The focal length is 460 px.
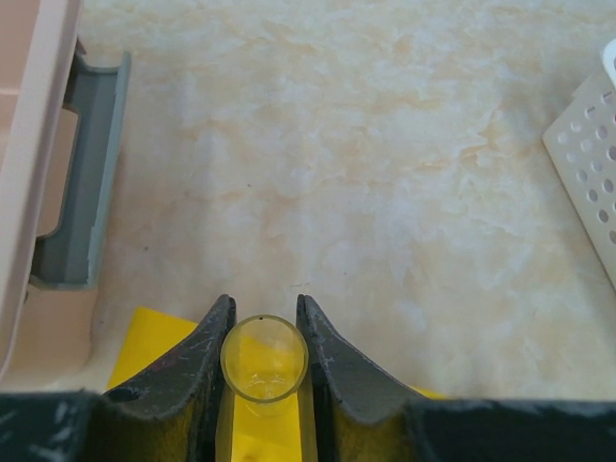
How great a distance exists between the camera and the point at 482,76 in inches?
14.36

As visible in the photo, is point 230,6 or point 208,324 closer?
point 208,324

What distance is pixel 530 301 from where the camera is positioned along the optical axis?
1.012 ft

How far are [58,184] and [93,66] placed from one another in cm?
6.1

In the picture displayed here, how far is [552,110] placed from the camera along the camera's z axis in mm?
358

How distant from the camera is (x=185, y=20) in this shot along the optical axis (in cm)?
36.4

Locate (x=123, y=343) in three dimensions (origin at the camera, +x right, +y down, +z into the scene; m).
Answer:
(-0.114, 0.069, 0.276)

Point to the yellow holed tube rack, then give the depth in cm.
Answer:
[151,341], 27.3 cm

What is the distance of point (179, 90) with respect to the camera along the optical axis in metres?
0.343

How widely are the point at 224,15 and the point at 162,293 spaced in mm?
227

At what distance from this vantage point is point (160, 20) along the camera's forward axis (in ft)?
1.190

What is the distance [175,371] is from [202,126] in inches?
10.80

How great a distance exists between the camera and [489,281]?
12.24 inches

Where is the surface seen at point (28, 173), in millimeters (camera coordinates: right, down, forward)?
(-101, -21, 161)

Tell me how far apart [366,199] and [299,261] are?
0.211 feet

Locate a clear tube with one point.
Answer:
(263, 359)

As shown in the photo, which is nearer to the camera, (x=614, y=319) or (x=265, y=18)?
(x=614, y=319)

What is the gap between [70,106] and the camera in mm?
196

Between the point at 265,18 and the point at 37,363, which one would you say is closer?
the point at 37,363
